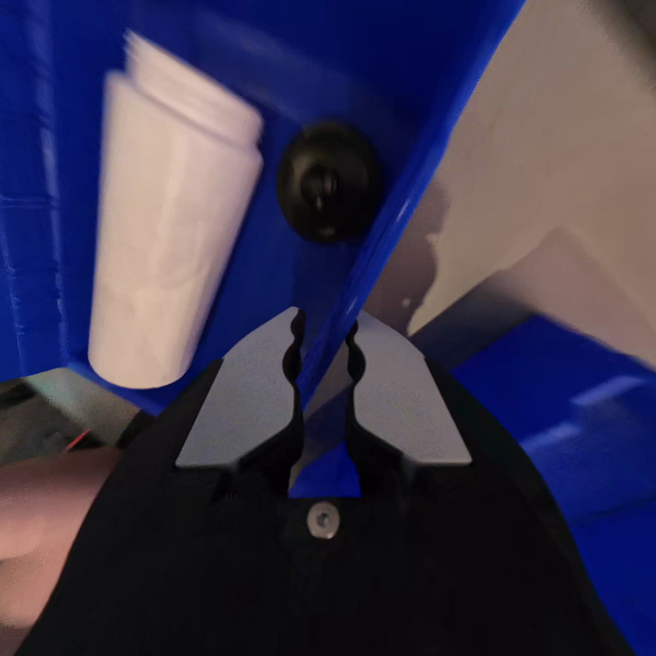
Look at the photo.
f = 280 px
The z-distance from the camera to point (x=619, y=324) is 174 mm.
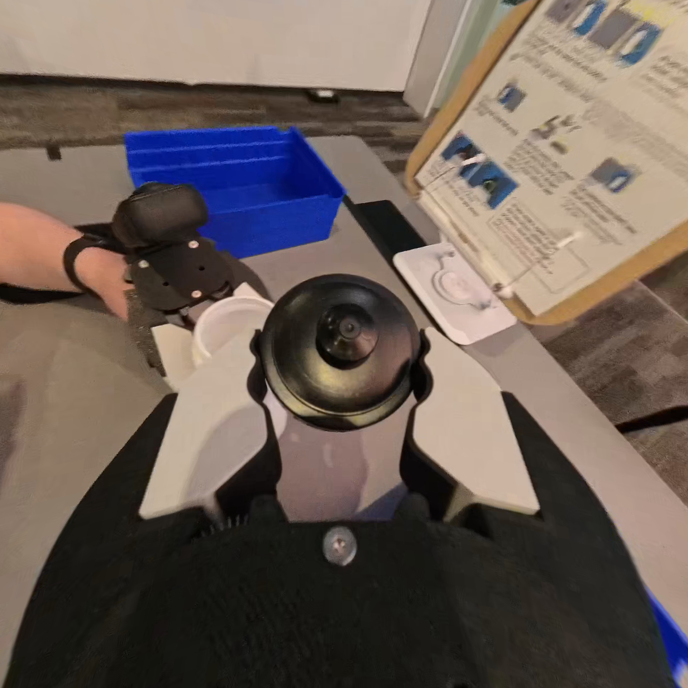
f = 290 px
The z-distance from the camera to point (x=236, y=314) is 210 mm.
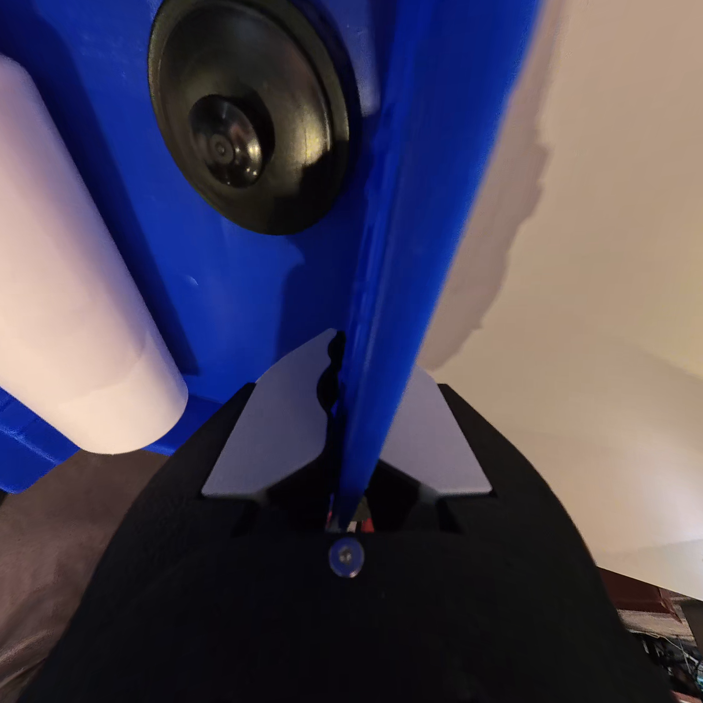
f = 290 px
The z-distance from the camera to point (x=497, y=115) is 33 mm.
